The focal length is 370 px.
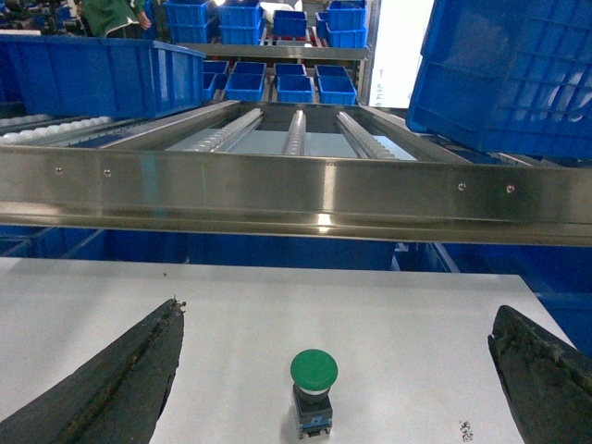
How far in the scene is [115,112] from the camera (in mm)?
909

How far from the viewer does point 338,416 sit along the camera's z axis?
0.34 metres

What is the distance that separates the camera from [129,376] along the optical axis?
0.238 ft

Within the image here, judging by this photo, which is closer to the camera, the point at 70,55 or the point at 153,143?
the point at 153,143

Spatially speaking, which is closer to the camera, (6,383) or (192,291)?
(6,383)

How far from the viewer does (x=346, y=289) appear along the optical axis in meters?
0.50

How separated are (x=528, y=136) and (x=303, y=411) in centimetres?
45.3

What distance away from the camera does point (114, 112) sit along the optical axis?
909 millimetres

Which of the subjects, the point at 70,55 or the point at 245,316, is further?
the point at 70,55

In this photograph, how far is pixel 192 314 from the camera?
446 millimetres

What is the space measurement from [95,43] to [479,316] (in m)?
0.94

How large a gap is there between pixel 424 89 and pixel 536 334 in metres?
0.60

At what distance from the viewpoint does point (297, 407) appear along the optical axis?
0.990 ft

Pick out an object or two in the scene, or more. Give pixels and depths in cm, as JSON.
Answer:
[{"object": "green button", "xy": [313, 392], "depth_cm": 27.8}, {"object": "tilted blue bin", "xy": [499, 75], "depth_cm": 45.0}]

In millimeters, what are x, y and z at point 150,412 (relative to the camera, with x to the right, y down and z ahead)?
(-34, 41, 82)

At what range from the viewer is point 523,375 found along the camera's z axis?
0.09 meters

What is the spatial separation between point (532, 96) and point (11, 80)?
1144 mm

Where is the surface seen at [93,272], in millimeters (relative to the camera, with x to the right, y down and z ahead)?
(-289, 59, 509)
